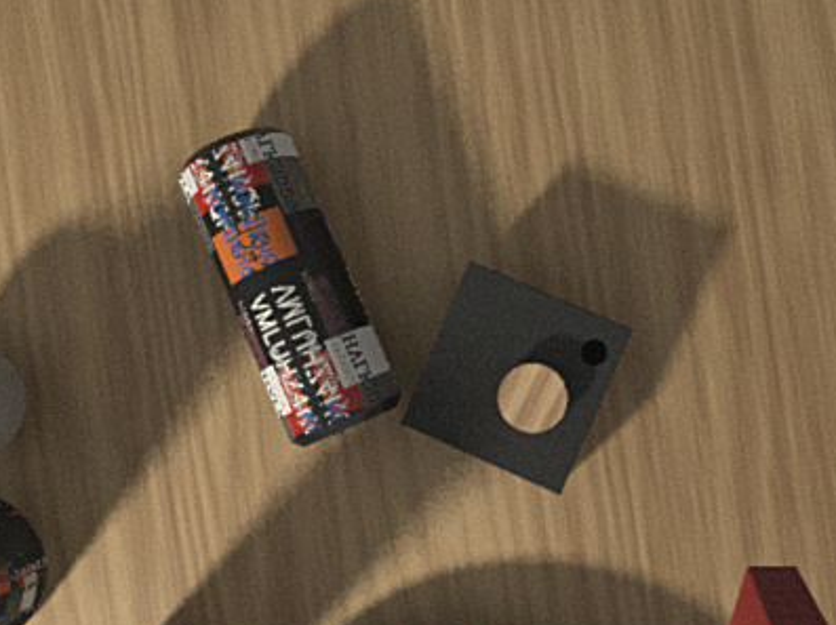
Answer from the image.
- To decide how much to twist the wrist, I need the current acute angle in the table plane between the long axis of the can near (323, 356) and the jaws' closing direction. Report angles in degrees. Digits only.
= 66
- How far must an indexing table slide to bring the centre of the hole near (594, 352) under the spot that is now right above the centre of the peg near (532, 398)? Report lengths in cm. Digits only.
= 3.1
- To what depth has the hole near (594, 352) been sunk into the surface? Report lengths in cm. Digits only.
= 1.6
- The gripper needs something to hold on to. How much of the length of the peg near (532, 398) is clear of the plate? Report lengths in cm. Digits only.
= 0.9
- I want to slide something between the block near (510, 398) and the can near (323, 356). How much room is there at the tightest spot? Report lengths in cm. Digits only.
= 0.5
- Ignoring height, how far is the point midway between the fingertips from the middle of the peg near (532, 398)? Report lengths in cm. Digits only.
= 1.2
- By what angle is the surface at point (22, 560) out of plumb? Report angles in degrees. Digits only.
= 0
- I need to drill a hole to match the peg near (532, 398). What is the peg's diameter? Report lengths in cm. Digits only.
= 2.8
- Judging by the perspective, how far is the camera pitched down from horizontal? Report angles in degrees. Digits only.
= 80
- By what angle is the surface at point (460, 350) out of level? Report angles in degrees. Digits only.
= 0
